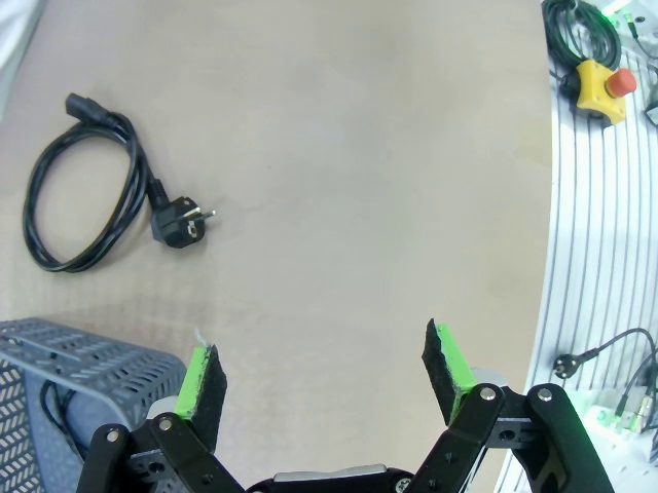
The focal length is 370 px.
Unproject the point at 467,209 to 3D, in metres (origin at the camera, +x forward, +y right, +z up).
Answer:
(0.299, 0.116, 0.036)

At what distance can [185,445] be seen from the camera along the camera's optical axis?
0.078m

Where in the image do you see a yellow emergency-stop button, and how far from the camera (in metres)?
[598, 84], 0.392 metres

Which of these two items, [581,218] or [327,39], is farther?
[581,218]

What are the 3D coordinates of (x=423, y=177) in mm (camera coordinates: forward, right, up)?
(299, 77, 62)

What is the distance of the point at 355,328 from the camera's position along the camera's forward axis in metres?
0.298

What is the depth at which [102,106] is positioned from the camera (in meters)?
0.295

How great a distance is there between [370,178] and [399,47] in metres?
0.128

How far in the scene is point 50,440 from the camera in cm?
29.2

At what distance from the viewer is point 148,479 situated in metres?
0.082

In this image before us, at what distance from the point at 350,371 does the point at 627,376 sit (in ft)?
1.640

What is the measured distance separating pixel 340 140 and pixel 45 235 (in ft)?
0.988

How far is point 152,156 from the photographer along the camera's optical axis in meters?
0.296

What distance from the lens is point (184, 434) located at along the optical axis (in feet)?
0.268

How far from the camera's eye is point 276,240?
0.975 feet

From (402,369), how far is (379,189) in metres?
0.150

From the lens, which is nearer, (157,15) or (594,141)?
(157,15)

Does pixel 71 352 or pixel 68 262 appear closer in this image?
pixel 71 352
